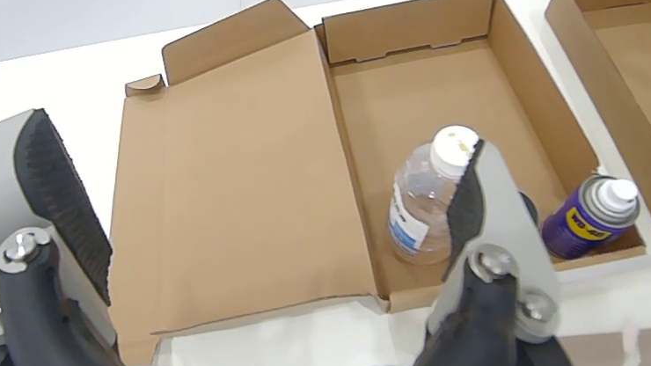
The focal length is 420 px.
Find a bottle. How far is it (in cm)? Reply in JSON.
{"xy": [426, 183], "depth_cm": 29.5}
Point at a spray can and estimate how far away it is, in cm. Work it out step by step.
Pixel: (602, 209)
Edges: (573, 192), (608, 240)
Apparent span = √((608 − 573)² + (240 − 192)²) = 59 px
Actual span ≈ 4.4 cm
Depth = focal length × actual span ÷ apparent span = 420 × 4.4 ÷ 59 = 31.3 cm
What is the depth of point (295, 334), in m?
0.392
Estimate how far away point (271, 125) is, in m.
0.457
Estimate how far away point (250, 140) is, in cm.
45.9
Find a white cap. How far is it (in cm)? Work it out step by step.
Pixel: (453, 148)
Edges: (440, 176), (461, 125)
Apparent span = √((461 − 440)² + (176 − 125)²) = 55 px
Actual span ≈ 3.5 cm
Depth = focal length × actual span ÷ apparent span = 420 × 3.5 ÷ 55 = 26.7 cm
